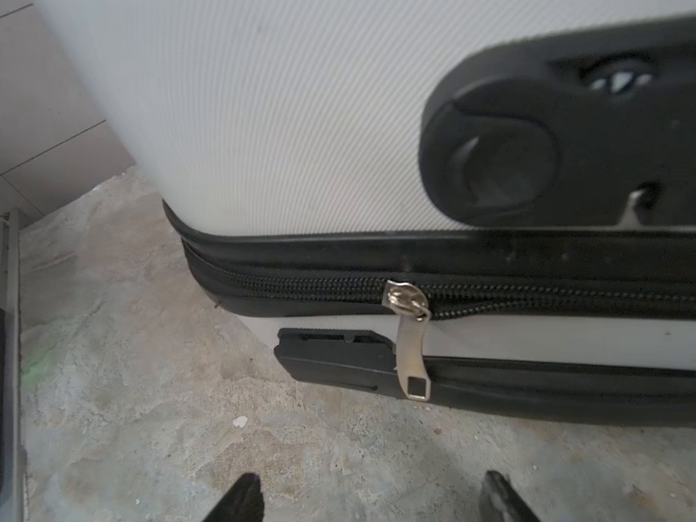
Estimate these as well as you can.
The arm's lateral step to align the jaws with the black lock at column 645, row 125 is 4.7 cm to the right.
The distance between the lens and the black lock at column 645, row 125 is 5.9 cm.
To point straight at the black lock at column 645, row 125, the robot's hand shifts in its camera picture up.
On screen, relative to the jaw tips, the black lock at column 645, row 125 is higher.
